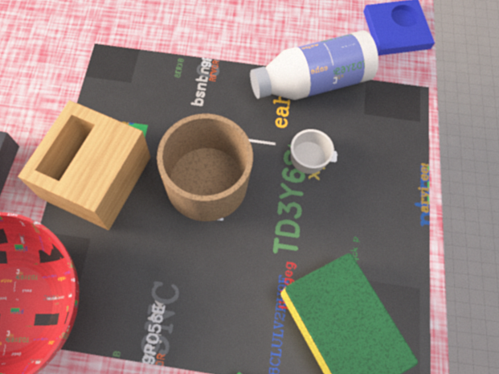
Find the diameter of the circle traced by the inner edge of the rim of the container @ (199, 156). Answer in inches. 3.0 inches.
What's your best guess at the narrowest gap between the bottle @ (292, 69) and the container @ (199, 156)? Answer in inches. 2.3 inches.
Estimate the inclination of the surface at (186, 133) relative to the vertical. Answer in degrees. 1°.
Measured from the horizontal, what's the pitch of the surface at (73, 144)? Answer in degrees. 90°.
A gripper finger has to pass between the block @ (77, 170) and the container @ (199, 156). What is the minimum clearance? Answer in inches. 0.9 inches.
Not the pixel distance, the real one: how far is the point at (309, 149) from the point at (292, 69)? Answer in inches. 3.3 inches.
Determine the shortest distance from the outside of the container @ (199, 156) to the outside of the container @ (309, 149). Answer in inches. 1.8 inches.
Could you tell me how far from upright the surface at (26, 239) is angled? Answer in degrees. 37°.
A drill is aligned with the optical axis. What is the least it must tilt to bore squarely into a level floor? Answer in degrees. 22°.
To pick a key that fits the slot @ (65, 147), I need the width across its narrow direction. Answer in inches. 1.0 inches.
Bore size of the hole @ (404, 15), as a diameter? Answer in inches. 1.2 inches.
